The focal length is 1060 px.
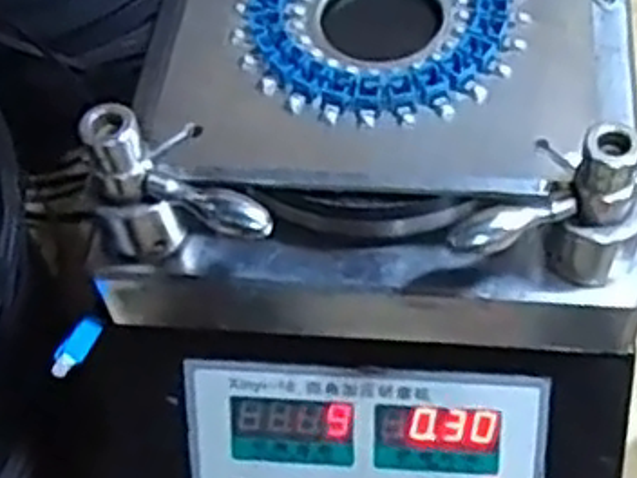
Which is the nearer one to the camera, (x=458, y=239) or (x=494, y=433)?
(x=458, y=239)

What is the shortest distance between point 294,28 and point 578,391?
187 millimetres

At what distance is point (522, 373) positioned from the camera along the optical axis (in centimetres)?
42.9

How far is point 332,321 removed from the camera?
0.438 m

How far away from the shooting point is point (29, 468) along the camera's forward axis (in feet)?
1.771

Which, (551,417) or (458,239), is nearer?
(458,239)

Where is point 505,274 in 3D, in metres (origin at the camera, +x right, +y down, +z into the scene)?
(0.071, 0.013, 0.397)

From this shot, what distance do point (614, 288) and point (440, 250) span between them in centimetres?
6.8

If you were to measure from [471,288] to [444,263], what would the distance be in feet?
0.047

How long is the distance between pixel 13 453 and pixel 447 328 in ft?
0.779

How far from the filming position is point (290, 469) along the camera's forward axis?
46.2 centimetres

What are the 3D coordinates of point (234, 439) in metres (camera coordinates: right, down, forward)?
(-0.036, 0.086, 0.460)

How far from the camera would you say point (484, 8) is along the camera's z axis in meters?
0.422

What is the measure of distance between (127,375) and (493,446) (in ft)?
0.693

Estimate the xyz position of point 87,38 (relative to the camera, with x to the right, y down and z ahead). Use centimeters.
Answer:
(-14.6, -12.7, 68.2)

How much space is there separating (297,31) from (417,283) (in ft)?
0.368

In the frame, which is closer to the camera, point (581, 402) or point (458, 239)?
point (458, 239)

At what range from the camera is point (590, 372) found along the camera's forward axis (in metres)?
0.424

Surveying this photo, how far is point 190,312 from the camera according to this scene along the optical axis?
0.438 metres

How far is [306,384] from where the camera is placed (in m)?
0.446

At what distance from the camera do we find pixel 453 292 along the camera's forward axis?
402mm
